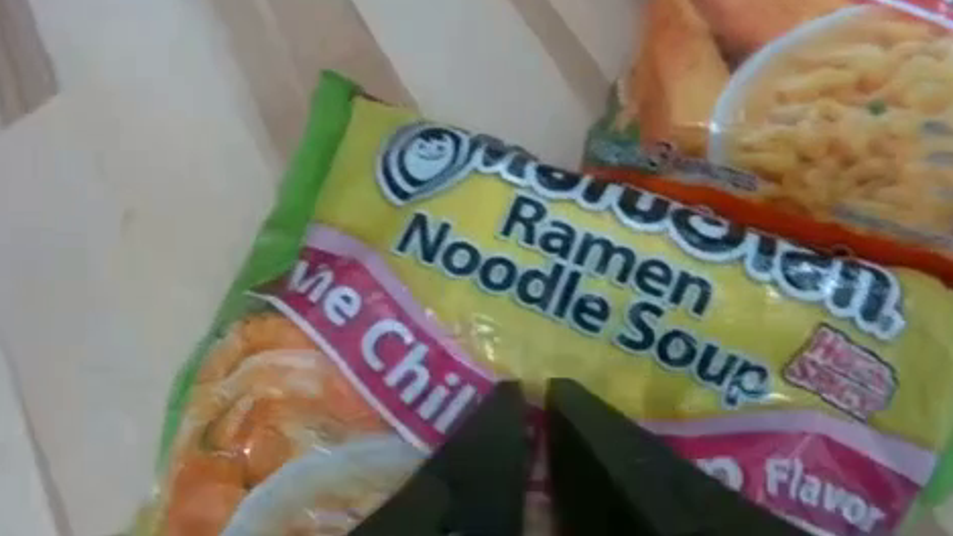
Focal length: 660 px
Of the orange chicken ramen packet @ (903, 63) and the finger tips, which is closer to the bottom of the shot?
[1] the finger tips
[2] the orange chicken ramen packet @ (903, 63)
[1]
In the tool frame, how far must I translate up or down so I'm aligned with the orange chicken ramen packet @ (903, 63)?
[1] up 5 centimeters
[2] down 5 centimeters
[1]
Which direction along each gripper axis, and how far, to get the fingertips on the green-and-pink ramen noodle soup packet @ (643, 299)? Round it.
Right 2 centimeters; up 2 centimeters; forward 1 centimeter
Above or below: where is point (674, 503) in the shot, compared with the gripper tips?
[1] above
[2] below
[2]
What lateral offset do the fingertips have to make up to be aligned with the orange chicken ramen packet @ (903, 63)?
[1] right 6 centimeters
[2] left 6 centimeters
[1]
